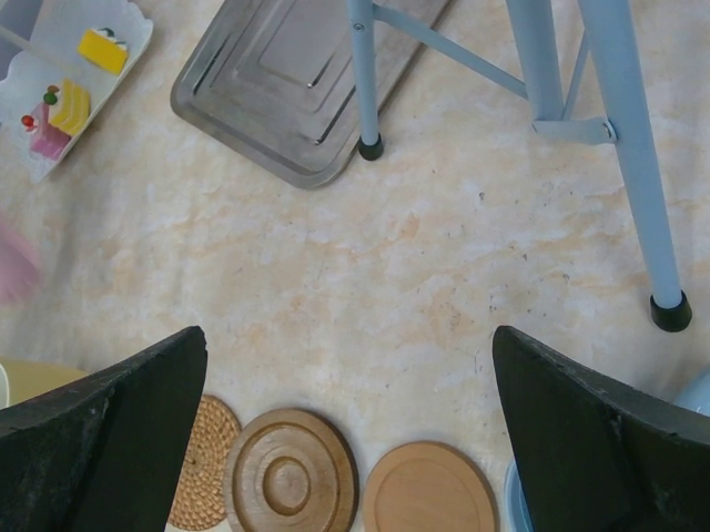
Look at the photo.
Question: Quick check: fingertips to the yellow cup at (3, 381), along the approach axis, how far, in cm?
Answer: 10.8

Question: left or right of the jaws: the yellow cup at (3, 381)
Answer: left

